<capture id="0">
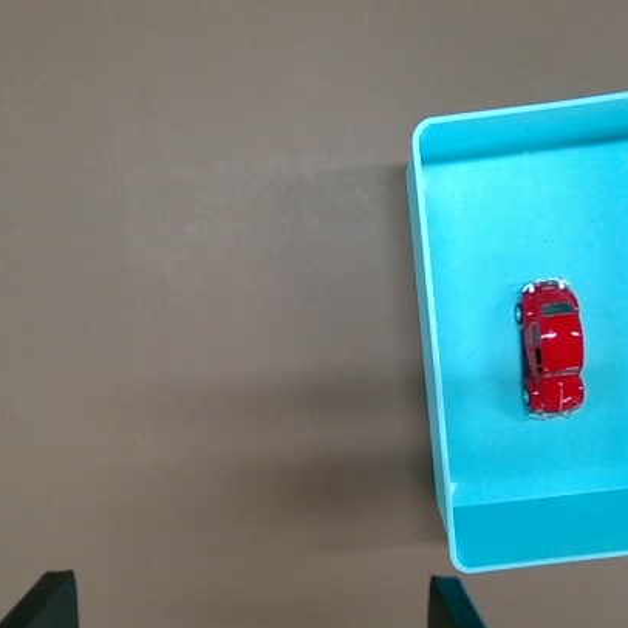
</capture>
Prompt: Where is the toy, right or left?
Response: Right

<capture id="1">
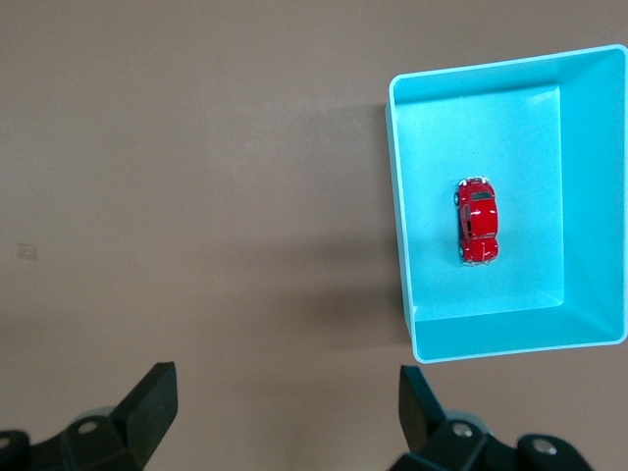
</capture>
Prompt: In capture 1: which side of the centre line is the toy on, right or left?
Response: Right

